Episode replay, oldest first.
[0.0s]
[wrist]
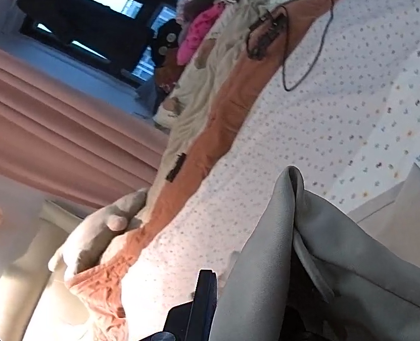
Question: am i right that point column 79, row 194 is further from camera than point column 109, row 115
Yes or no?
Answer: Yes.

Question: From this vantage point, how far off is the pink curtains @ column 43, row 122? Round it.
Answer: I'd say 6 ft.

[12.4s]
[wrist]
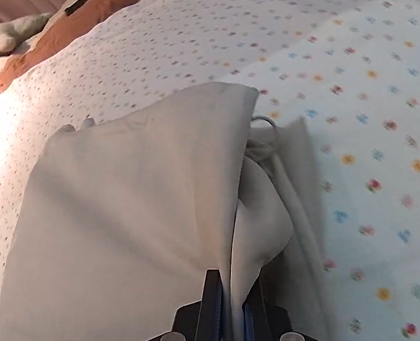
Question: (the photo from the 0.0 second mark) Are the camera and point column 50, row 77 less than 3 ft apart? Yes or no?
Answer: No.

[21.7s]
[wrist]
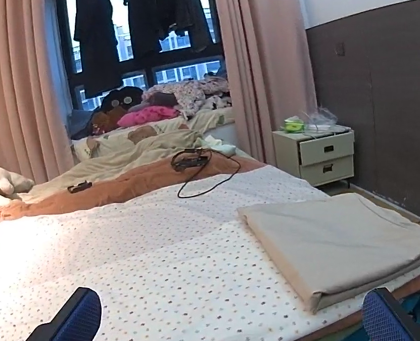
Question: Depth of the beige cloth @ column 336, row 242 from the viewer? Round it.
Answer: 2 ft.

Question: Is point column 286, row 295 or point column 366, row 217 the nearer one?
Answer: Pretty sure it's point column 286, row 295.

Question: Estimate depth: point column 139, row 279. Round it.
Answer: Looks like 2 ft.

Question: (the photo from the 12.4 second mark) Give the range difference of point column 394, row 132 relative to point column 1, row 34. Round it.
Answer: Estimated -3 ft.

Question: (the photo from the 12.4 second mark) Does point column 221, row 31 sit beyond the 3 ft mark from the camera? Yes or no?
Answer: No.

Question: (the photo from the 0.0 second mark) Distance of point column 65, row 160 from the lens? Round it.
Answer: Somewhere near 6 ft.

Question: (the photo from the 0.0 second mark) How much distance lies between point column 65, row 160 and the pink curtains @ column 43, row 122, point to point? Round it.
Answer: Looks like 1 ft.

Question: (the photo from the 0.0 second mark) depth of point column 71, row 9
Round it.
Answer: I'd estimate 6 ft.

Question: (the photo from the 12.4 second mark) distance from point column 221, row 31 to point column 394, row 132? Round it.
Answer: They're about 1 ft apart.

